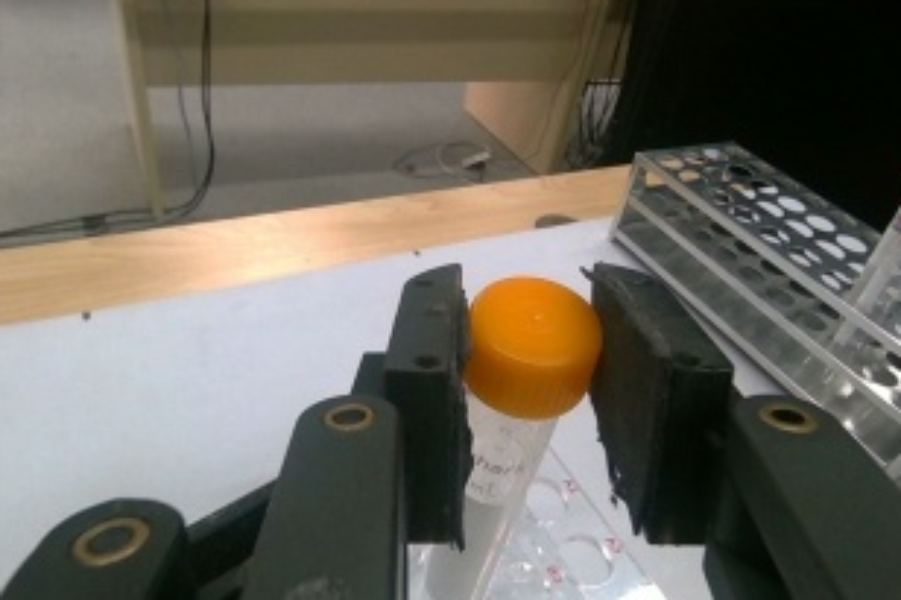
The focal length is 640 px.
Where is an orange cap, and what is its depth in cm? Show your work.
Position in the image: (533, 320)
Opposite edges: (474, 342), (597, 355)
Apparent span = sqrt((597 - 474)**2 + (355 - 342)**2) = 124 px
True span ~ 1.9 cm
Depth = focal length * true span / apparent span = 640 * 1.9 / 124 = 9.8 cm
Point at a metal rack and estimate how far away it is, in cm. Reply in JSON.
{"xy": [744, 241], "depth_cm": 37.8}
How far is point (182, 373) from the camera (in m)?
0.315
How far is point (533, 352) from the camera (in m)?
0.096
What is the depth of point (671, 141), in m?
1.516
